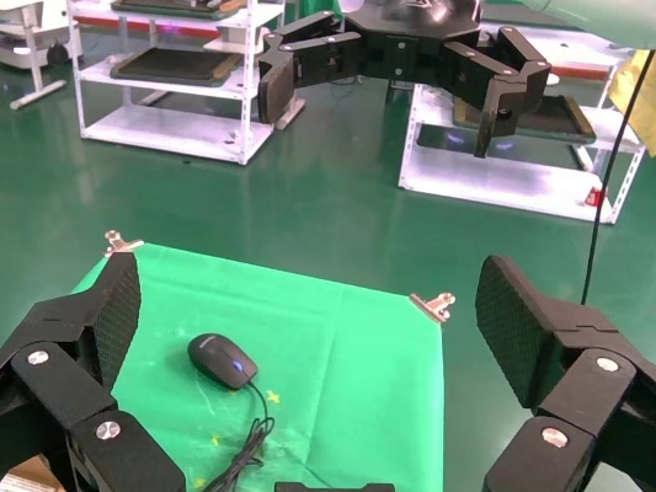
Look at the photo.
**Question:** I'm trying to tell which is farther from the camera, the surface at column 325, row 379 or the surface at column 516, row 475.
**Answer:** The surface at column 325, row 379.

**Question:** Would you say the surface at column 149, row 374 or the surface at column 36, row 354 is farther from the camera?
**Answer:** The surface at column 149, row 374.

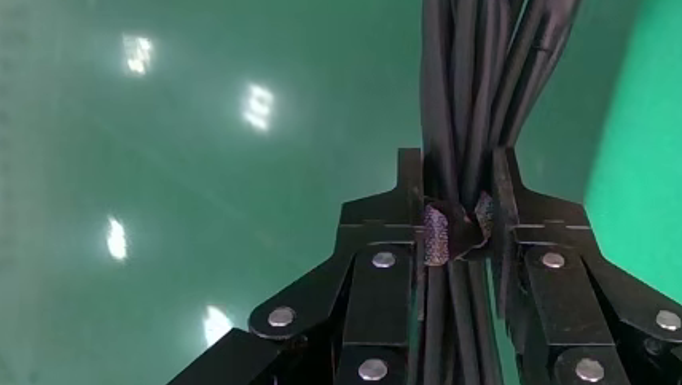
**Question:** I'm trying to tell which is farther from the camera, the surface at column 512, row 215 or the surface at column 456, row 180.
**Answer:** The surface at column 456, row 180.

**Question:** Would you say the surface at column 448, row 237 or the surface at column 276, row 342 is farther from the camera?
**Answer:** The surface at column 448, row 237.

